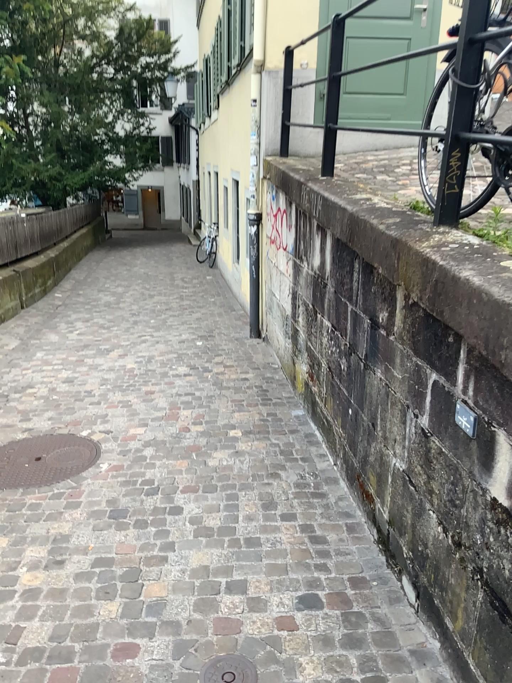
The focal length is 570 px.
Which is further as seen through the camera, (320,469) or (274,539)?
(320,469)

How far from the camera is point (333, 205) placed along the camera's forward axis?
292 centimetres

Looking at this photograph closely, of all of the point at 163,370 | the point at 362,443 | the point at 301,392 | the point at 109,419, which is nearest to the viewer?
the point at 362,443

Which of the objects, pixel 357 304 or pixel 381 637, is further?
pixel 357 304

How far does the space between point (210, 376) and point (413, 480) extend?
2.84m

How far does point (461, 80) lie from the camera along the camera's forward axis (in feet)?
6.68

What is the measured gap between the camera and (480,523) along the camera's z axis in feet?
5.44

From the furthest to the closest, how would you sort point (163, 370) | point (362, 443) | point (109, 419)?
point (163, 370) → point (109, 419) → point (362, 443)

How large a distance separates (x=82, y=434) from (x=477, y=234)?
2.81 metres

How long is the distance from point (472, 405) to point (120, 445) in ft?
8.23

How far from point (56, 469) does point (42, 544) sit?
0.82 m

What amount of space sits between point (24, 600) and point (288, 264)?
305 centimetres

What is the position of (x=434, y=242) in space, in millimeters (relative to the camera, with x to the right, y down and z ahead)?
(603, -306, 1899)

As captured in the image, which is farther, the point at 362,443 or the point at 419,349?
the point at 362,443

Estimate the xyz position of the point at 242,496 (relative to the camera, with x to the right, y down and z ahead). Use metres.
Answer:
(-0.06, 0.86, 2.99)

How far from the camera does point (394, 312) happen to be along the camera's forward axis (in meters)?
2.25

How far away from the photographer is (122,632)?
6.66 feet

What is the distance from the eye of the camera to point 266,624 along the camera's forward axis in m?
2.06

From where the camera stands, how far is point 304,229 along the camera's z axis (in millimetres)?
3992

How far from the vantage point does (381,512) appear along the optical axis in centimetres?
248

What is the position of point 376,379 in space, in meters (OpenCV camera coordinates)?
(0.54, 0.20, 2.55)

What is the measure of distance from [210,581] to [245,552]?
0.80ft

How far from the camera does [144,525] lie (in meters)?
2.72
